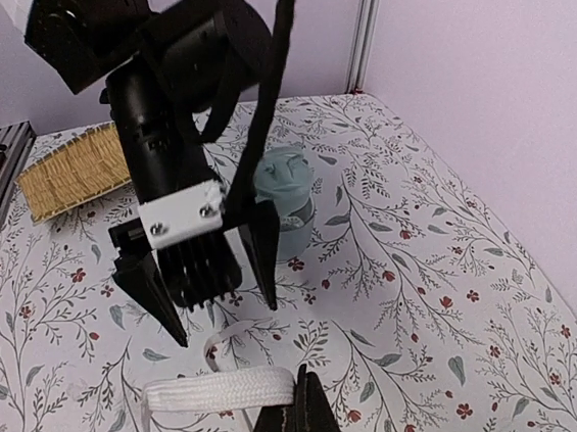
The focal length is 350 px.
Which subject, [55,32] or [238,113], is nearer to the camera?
[55,32]

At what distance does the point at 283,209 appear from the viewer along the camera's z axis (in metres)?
0.327

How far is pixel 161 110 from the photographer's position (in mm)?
212

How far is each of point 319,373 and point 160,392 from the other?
0.747 feet

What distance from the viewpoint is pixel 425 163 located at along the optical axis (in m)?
0.548

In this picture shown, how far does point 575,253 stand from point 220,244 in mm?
444

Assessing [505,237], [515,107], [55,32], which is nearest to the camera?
[55,32]

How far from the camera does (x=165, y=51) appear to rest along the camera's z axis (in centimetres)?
18.5

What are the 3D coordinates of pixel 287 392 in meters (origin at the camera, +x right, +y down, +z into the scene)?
(0.000, 0.045, 0.081)

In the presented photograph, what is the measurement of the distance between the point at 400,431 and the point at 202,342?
0.199 m

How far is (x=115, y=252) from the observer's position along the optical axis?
369 millimetres

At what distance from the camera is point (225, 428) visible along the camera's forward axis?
25.1 cm

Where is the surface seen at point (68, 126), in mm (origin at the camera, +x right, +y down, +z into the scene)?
(-462, -186, 615)

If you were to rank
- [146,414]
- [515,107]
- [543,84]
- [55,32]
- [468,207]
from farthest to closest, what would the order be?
[468,207], [515,107], [543,84], [146,414], [55,32]

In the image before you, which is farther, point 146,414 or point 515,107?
point 515,107

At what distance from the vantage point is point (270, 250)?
0.780 ft

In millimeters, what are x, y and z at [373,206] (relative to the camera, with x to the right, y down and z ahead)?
(114, -12, 460)

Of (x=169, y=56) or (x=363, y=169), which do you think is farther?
(x=363, y=169)

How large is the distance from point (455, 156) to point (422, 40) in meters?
0.219

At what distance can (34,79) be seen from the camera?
0.519 m

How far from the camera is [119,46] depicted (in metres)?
0.184

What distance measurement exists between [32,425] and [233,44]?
350mm

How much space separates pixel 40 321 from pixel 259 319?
237 mm
